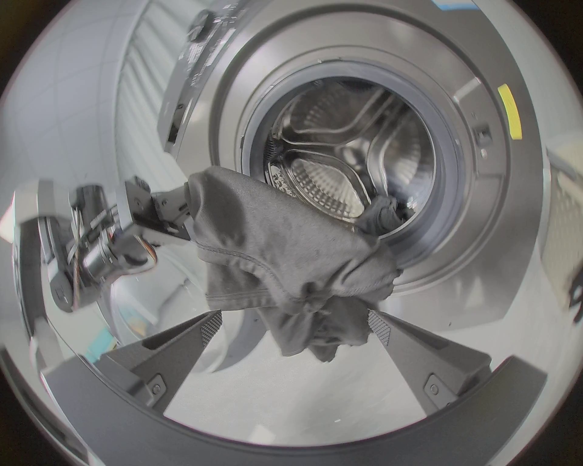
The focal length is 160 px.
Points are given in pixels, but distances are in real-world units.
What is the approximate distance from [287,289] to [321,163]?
0.441 m

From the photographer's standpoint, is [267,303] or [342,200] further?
[342,200]

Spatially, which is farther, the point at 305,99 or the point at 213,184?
the point at 305,99

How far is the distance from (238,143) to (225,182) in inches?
5.18

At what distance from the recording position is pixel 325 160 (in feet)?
1.480

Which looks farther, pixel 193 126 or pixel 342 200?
pixel 342 200

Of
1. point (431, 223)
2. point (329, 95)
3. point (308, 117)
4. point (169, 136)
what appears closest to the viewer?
point (431, 223)

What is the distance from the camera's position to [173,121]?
8.96 inches

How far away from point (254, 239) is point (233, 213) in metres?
0.030

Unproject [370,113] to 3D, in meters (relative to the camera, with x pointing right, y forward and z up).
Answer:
(0.201, 0.318, 0.304)

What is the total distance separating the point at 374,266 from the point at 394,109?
421mm

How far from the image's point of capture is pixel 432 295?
0.228m

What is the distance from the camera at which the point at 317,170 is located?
50.1cm

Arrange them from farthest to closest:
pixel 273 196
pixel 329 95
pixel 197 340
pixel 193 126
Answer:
pixel 329 95
pixel 193 126
pixel 273 196
pixel 197 340

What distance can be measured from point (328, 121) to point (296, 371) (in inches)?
31.65

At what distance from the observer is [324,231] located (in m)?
0.121

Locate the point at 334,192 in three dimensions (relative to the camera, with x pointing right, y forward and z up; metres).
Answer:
(0.143, 0.514, 0.135)

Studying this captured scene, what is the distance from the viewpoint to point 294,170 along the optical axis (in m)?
0.536

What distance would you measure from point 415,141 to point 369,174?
0.157 meters

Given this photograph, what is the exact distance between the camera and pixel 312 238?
0.403 feet

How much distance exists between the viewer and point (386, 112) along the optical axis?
29.9 centimetres

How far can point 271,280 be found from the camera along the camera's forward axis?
0.127 metres

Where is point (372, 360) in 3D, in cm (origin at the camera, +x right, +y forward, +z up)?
(23.0, 34.3, -36.6)
